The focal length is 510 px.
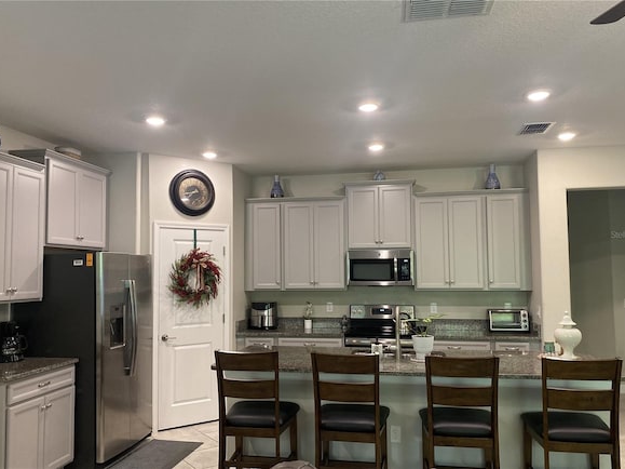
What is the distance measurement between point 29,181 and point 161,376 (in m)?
2.23

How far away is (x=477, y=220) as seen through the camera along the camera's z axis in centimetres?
569

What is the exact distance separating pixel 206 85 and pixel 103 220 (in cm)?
229

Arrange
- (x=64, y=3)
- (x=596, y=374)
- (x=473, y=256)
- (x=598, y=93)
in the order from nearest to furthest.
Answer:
(x=64, y=3), (x=596, y=374), (x=598, y=93), (x=473, y=256)

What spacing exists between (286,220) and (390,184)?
1294 millimetres

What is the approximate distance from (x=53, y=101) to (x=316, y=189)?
11.2 ft

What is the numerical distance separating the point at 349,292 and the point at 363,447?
2851 mm

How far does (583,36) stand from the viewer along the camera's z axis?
8.79 ft

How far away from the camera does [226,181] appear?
5.68m

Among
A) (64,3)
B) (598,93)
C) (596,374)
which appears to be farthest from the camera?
(598,93)

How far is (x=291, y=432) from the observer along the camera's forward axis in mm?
3389

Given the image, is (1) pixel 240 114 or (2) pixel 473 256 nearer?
(1) pixel 240 114

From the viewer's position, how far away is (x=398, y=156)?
5.44 meters

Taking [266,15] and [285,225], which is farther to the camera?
[285,225]

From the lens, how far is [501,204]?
5652 millimetres

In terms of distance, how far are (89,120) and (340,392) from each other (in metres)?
2.87

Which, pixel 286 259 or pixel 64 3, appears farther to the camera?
pixel 286 259

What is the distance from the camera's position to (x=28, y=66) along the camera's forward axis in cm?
297

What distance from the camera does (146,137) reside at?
4.55 meters

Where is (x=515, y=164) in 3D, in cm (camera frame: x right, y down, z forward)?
(235, -81, 591)

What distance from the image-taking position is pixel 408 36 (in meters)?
2.65

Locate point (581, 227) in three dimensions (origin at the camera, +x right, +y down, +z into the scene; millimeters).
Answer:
(3524, -92, 6694)

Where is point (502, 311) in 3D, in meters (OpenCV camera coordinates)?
(2.08, 0.85, 5.58)
